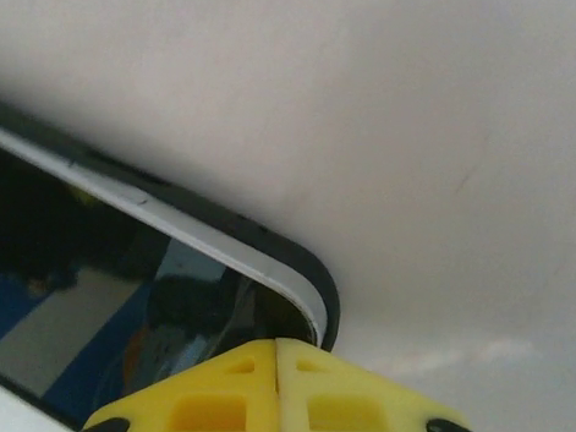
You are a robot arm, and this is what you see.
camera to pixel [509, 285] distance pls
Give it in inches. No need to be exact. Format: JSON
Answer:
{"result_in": 4}
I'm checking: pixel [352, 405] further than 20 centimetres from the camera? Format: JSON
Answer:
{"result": false}
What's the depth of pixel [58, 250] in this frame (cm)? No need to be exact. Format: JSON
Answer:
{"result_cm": 11}
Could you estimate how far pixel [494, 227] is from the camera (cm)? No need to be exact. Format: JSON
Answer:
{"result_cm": 9}
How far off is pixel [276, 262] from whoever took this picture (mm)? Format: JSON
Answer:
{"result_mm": 94}
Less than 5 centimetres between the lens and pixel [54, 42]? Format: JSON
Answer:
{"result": false}
